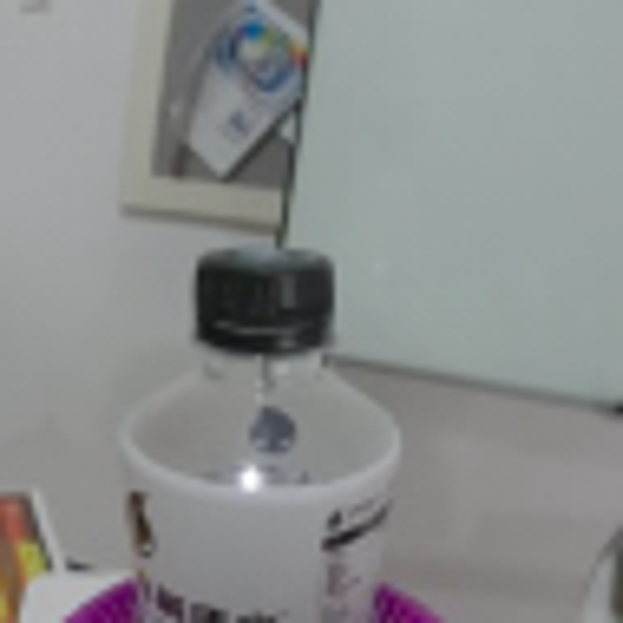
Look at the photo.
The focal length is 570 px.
> Could you tell me how far apart the spot at (36, 390) and the spot at (475, 521) really are, in centimetres? Format: JSON
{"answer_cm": 98}
> What is the distance between the camera and the spot at (36, 390), in centimetres? Format: JSON
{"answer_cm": 114}
> Give the depth of the spot at (475, 521) relative to the camera. (Unit: centimetres) Format: JSON
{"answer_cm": 110}
> Could you check if the spot at (29, 167) is closer to the camera than 160 cm? Format: JSON
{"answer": true}
